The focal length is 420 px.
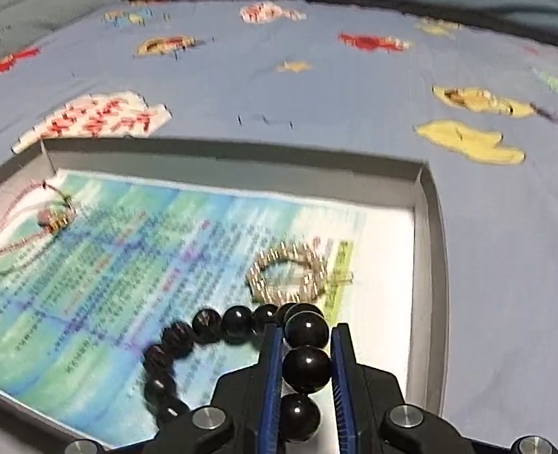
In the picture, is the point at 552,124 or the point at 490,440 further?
the point at 552,124

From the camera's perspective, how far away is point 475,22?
34.14 inches

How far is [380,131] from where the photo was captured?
13.62 inches

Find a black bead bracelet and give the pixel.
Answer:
[172,356]

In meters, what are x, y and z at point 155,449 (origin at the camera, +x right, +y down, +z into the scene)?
(-0.022, 0.039, 0.063)

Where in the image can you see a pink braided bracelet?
[21,233]

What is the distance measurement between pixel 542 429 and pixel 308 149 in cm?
19.2

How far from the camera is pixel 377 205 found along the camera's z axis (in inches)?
9.64

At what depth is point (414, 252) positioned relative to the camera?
0.696 feet

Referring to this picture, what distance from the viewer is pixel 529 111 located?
0.411m

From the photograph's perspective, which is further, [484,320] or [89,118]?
[89,118]

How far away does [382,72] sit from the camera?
49.7 centimetres

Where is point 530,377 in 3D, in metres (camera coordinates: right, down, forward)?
(0.109, 0.065, 0.149)

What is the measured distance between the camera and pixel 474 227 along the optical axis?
0.235 m

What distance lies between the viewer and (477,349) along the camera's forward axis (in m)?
0.165

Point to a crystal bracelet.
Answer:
(291, 275)

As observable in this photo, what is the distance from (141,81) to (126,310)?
0.373 meters

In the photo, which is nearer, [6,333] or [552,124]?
[6,333]

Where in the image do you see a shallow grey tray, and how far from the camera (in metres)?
(433, 268), 0.169 metres

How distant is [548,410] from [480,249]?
0.350 feet

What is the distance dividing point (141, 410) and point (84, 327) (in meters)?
0.059
